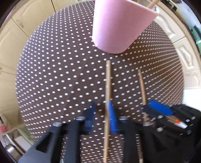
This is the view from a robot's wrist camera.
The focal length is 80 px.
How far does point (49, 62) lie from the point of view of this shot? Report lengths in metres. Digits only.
0.119
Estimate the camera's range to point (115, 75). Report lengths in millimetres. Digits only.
137
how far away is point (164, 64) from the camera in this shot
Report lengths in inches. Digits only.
6.4
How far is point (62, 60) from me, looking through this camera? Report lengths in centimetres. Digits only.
12.3
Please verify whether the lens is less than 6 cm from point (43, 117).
No.
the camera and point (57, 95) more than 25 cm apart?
No.
